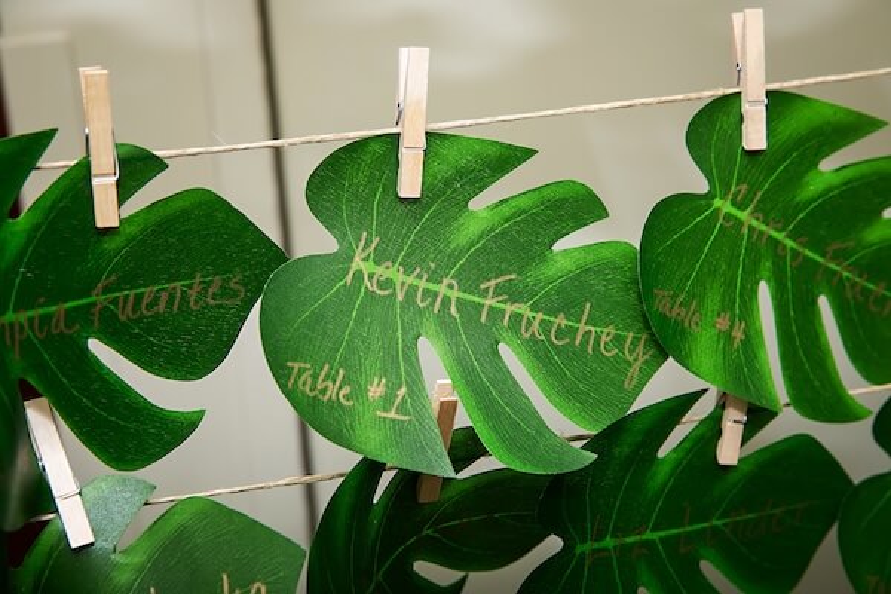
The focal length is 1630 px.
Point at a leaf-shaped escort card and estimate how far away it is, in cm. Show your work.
Location: (453, 309)
Edge pixels: (272, 279), (655, 342)
Apparent span = √((655 − 272)² + (342 − 279)²) = 388 px
Real span ≈ 18.2 cm
Depth = focal length × real span ÷ apparent span = 1630 × 18.2 ÷ 388 = 76.5 cm
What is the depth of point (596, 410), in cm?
79.1
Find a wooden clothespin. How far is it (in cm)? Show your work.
Location: (100, 146)
Edge pixels: (92, 67), (109, 227)
Apparent span = √((109 − 92)² + (227 − 67)²) = 161 px
Real span ≈ 7.1 cm
Depth = focal length × real span ÷ apparent span = 1630 × 7.1 ÷ 161 = 71.9 cm
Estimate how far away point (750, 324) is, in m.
0.81
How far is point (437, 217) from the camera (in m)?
0.76
